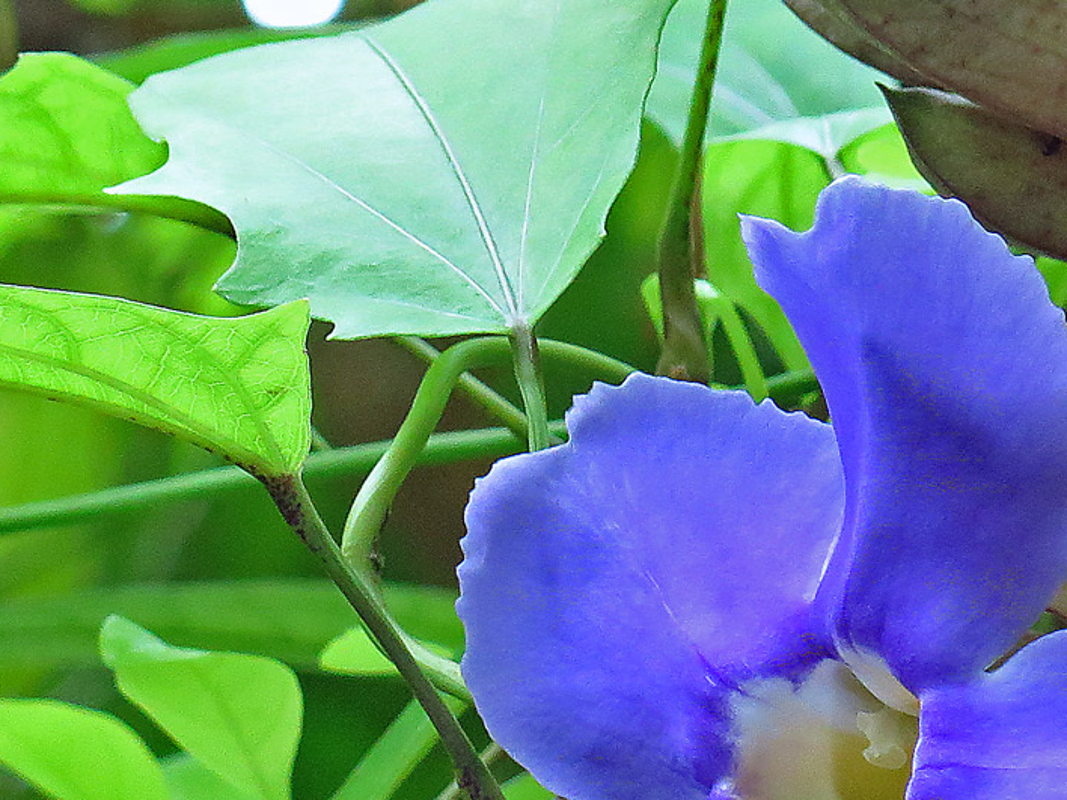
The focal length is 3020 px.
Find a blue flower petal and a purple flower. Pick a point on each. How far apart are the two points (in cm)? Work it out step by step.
Blue flower petal: pixel (933, 422), depth ≈ 19.6 cm
Purple flower: pixel (805, 684), depth ≈ 21.1 cm
Gap across the image ≈ 1.8 cm
Depth gap = 21.1 − 19.6 = 1.5 cm
Distance = √(gap across the image² + depth gap²) = √(1.8² + 1.5²) = 2.3 cm
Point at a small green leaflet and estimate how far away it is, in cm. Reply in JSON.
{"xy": [428, 142], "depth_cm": 23.8}
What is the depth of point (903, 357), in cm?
19.4
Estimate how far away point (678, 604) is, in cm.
20.6
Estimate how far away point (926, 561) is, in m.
0.199
